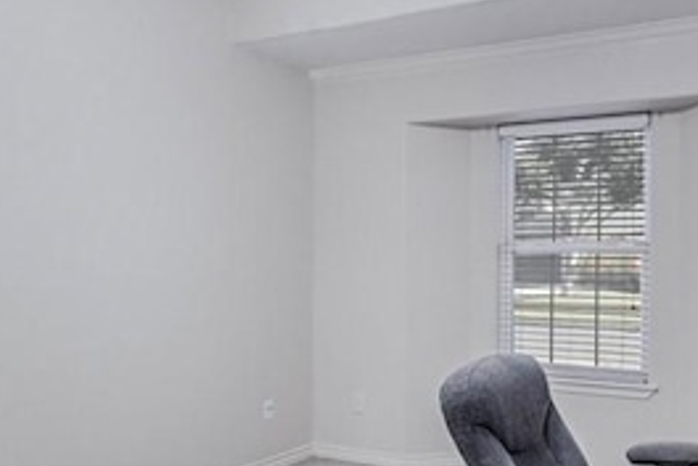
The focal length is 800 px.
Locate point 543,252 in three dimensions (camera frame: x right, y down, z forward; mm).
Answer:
(1119, 120, 4519)

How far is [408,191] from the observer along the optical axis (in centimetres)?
459

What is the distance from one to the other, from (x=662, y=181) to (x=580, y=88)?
25.9 inches

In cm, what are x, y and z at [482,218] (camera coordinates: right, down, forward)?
(80, -8, 472)

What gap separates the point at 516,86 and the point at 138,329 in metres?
2.31

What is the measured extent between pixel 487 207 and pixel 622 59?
1.17 m

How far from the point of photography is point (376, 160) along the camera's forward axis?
4.67m

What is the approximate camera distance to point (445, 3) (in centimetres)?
363

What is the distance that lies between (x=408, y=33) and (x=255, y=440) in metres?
2.32

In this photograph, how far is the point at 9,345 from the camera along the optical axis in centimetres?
318

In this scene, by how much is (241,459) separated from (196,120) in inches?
71.2

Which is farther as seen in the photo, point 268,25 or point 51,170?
point 268,25

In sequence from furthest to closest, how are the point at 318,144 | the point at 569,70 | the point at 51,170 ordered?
the point at 318,144, the point at 569,70, the point at 51,170

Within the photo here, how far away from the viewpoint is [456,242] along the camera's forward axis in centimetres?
470

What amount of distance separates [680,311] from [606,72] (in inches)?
50.4

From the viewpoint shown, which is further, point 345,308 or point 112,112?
point 345,308

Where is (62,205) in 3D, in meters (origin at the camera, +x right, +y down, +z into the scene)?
(-1.19, -0.11, 3.40)

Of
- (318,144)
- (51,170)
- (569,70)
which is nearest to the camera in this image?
(51,170)

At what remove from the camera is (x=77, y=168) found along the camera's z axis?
3469mm

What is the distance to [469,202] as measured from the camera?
4.76 m

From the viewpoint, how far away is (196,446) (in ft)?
13.1

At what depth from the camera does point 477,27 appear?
12.9ft

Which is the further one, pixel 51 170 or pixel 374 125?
pixel 374 125
